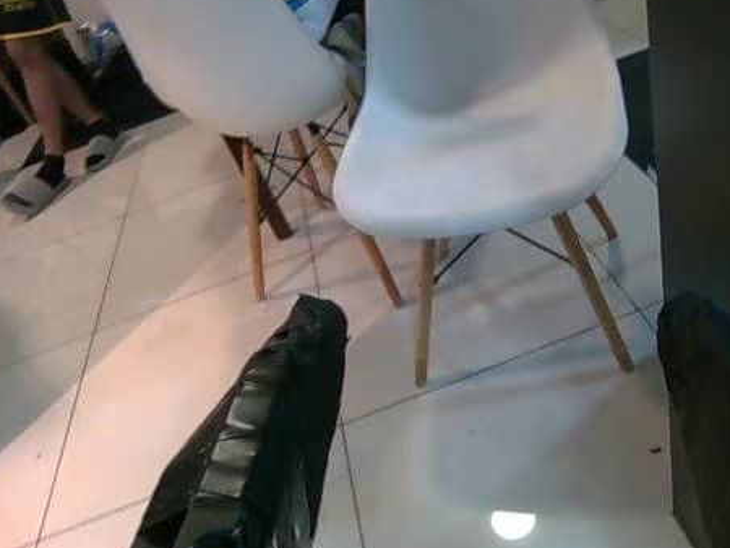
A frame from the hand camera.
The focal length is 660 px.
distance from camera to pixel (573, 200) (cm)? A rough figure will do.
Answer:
80
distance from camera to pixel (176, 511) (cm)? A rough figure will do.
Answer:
7
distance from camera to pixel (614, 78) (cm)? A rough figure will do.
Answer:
91
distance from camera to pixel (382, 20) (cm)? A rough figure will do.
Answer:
102
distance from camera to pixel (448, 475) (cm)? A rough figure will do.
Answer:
100
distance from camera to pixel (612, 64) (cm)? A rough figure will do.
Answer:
94
